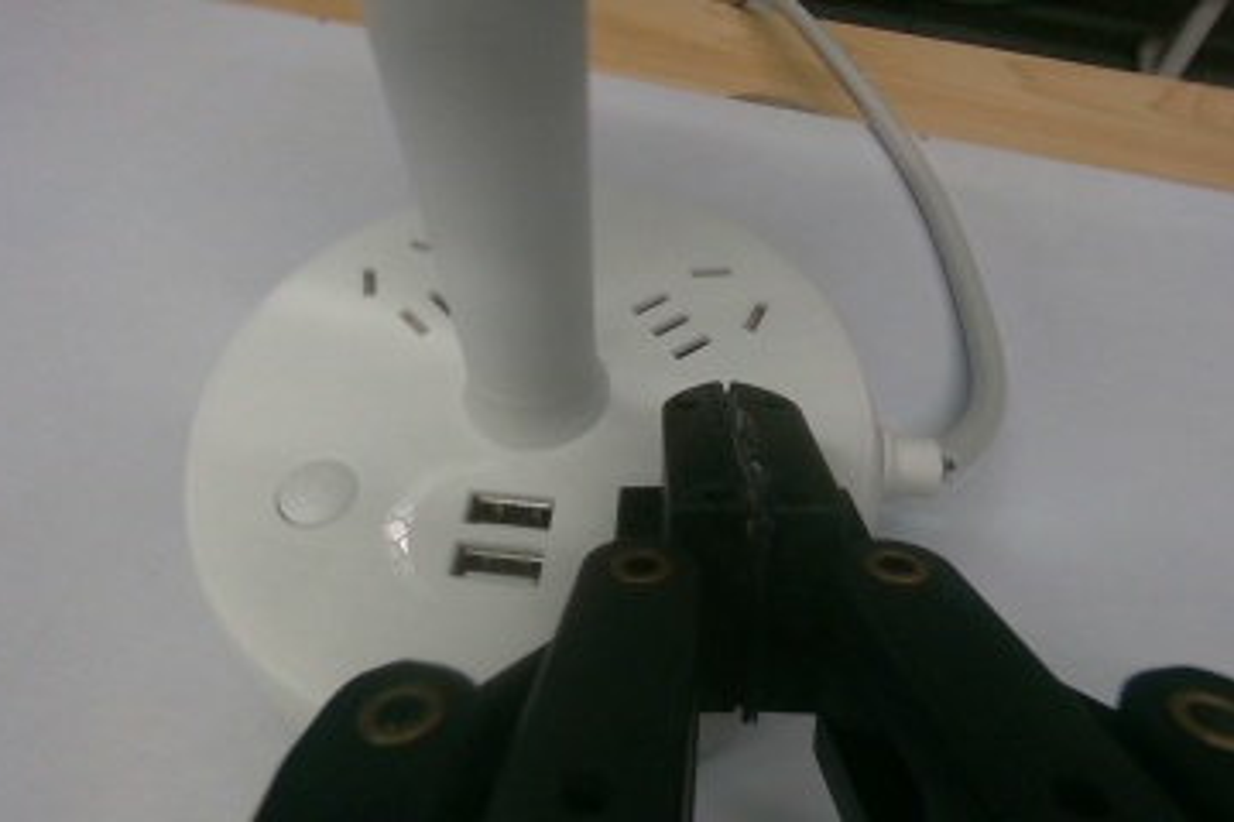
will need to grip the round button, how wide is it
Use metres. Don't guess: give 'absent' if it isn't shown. 0.013 metres
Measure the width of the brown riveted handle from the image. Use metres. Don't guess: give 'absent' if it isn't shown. absent
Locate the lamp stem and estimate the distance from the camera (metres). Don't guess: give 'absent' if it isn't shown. (495, 207), 0.085 metres
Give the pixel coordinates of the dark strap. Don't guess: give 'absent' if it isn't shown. absent
